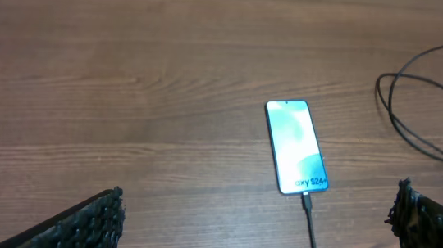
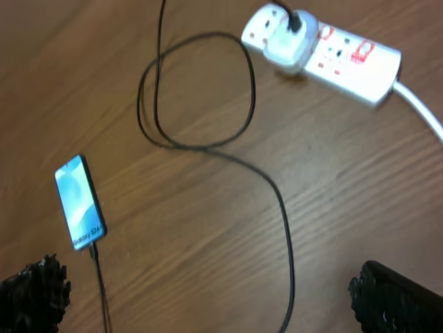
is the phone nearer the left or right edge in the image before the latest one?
right
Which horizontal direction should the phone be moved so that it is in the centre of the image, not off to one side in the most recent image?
right
